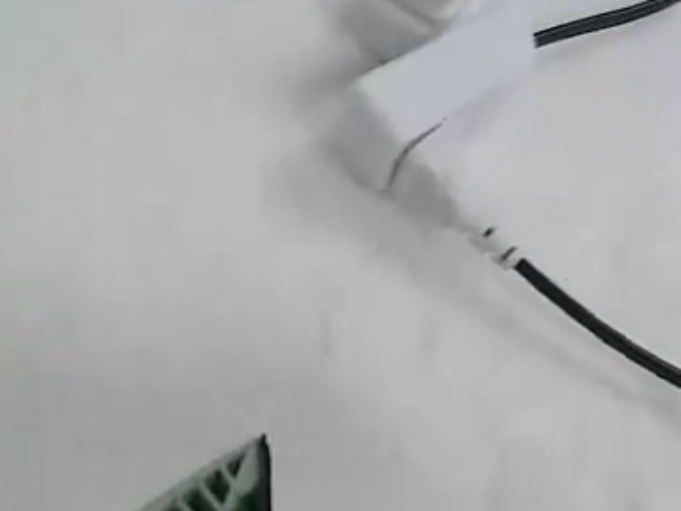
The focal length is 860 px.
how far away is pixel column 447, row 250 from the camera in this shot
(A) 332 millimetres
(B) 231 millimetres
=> B
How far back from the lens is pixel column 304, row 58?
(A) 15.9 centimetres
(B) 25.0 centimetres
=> B
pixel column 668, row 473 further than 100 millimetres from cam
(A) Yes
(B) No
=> A
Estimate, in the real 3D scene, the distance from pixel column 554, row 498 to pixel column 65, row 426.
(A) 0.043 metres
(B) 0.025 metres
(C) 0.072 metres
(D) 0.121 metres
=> D
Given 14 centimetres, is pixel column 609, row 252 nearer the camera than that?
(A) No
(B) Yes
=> A
